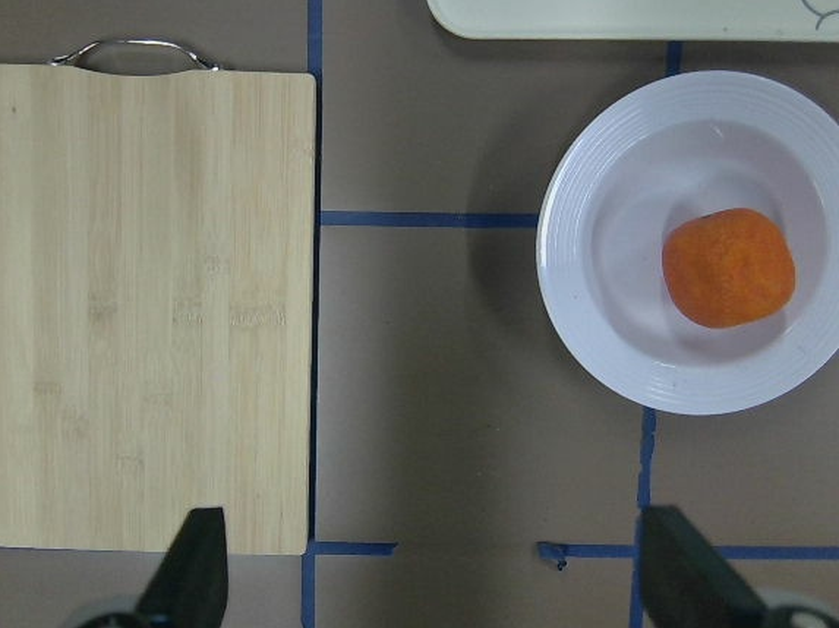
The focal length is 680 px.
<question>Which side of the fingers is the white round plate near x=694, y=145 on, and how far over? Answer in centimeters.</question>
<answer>20 cm right or so.</answer>
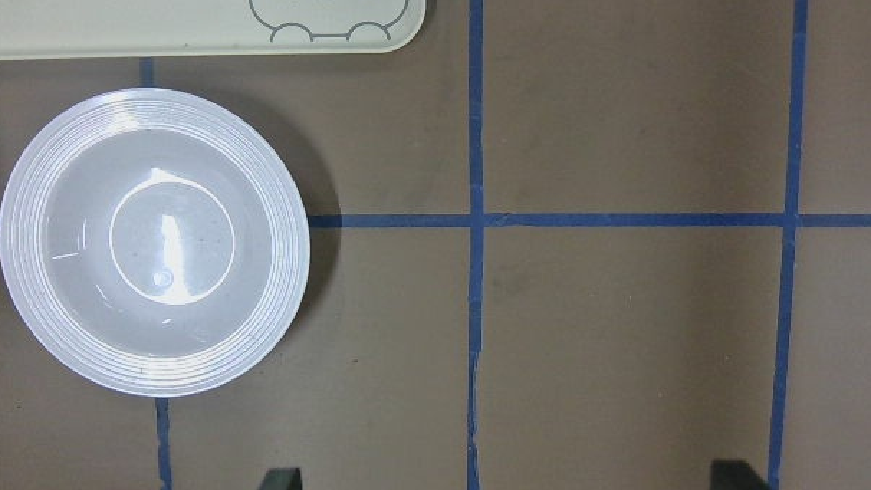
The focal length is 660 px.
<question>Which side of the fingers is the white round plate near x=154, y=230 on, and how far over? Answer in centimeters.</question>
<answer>24 cm left or so.</answer>
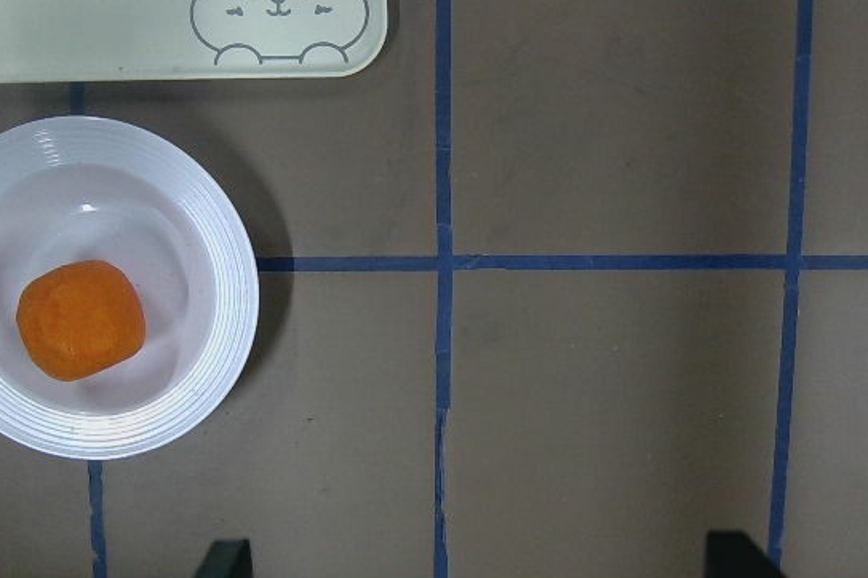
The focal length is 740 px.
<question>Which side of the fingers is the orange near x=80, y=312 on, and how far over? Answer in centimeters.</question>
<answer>21 cm left or so.</answer>
